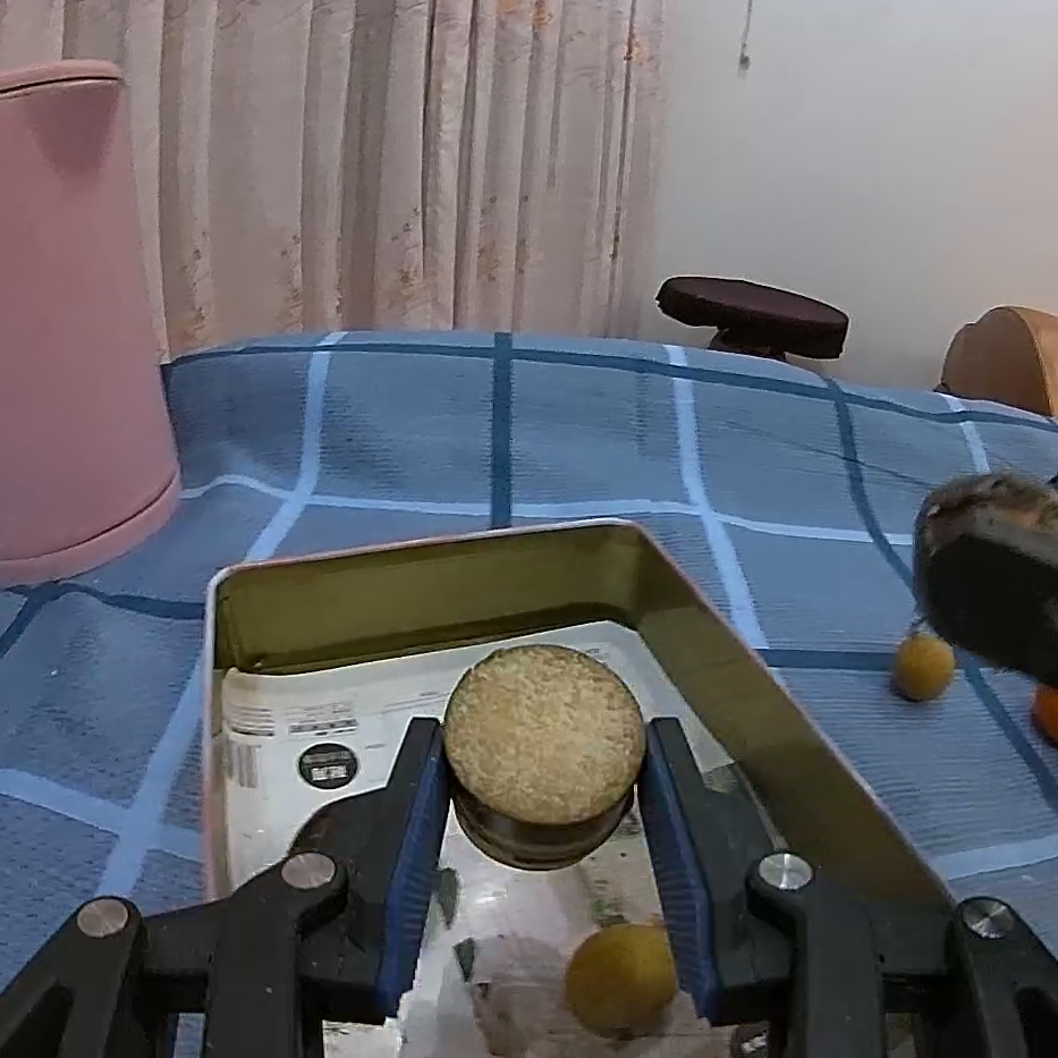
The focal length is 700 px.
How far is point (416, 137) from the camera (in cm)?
117.6
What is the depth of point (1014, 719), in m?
0.24
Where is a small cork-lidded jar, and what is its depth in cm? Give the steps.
Location: (540, 727)
Edges: (544, 644), (544, 869)
Size in pixels = 869 - 644 = 225 px
Physical size ≈ 4.0 cm
Depth = focal length · physical size / size in pixels = 700 · 4.0 / 225 = 12.4 cm
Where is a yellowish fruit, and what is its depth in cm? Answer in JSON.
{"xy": [621, 972], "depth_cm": 13.1}
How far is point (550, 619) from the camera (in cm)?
26.6
